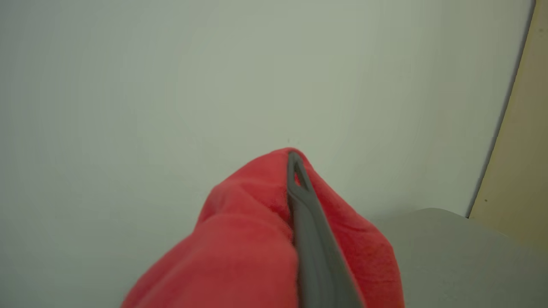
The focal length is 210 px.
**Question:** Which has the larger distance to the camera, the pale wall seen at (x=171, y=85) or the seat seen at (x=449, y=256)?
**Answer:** The seat.

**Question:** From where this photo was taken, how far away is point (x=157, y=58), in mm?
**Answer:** 357mm.

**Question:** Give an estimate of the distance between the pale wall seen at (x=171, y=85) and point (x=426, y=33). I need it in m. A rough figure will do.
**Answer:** 0.68m.

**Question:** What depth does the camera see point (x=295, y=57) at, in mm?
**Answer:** 457mm.

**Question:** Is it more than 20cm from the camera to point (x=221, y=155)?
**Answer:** Yes.

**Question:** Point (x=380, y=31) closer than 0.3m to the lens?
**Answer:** No.

